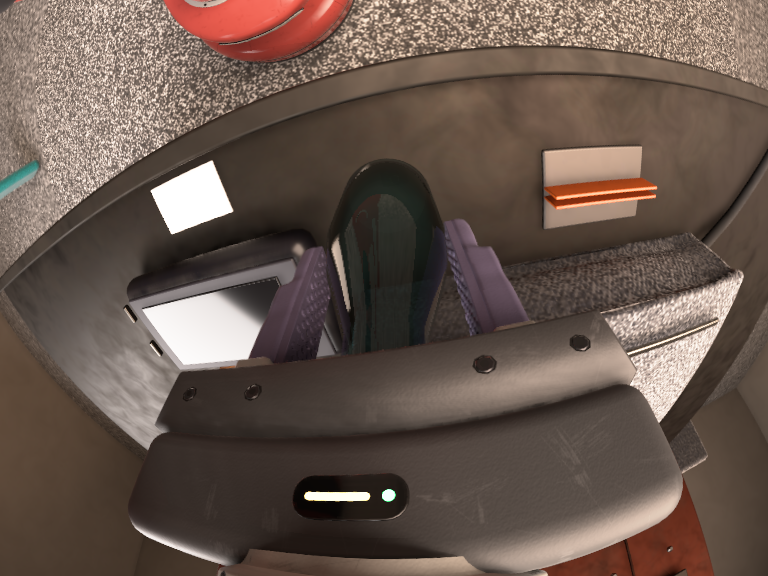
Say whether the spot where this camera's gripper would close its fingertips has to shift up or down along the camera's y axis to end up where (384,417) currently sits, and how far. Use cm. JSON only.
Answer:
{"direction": "down", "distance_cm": 4.1}

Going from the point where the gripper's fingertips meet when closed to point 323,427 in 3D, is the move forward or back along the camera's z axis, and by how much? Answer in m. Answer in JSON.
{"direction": "back", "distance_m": 0.097}

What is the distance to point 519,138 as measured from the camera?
232 millimetres

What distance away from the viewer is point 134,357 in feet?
1.367

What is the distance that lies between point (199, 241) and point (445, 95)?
27.3 cm

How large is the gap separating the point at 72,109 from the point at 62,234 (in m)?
1.233

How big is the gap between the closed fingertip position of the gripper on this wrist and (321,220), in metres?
0.149

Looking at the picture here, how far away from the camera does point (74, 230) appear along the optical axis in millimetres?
275

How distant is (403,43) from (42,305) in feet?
3.629

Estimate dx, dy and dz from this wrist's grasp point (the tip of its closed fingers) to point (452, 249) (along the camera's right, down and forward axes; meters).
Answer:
(0.027, 0.002, -0.025)

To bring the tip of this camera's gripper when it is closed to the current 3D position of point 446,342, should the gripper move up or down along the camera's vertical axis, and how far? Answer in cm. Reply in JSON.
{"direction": "down", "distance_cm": 2.9}

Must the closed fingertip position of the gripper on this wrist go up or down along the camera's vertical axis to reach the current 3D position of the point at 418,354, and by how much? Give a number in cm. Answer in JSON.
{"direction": "down", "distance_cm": 3.1}

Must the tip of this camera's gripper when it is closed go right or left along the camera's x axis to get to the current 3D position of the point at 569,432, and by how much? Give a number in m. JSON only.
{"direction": "right", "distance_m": 0.029}

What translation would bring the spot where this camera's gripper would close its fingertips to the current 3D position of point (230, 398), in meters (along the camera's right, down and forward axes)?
(-0.037, 0.043, -0.087)

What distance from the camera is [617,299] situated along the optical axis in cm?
23.1

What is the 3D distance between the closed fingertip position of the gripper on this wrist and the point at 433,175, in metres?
0.136

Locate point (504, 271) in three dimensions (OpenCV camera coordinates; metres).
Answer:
(0.120, -0.016, 0.301)

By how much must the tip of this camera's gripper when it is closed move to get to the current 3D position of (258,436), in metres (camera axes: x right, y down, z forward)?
(-0.027, 0.048, -0.094)

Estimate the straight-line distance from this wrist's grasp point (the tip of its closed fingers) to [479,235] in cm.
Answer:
16.6

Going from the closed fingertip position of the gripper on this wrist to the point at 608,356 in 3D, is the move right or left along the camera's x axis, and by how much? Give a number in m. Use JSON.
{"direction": "right", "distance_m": 0.043}
